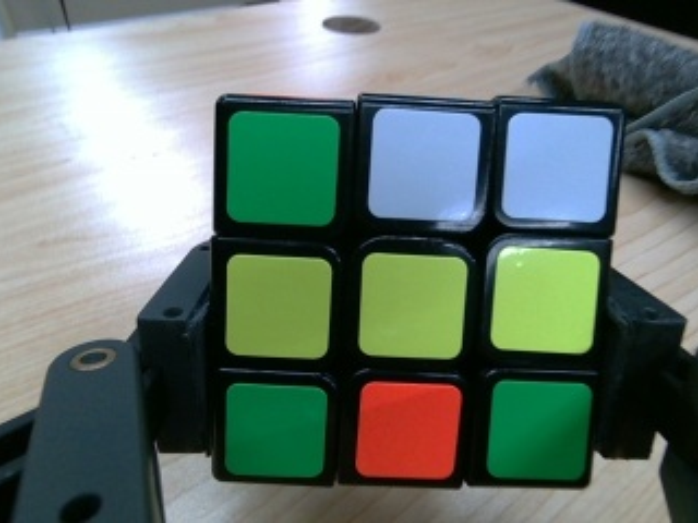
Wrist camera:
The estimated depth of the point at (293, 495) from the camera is 11.9 cm.
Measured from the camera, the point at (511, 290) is 7.3 cm away.
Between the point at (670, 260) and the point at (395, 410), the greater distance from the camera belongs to the point at (670, 260).
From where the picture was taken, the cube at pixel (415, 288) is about 7.4 cm away.
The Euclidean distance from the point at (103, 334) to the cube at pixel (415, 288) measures 11.9 cm.
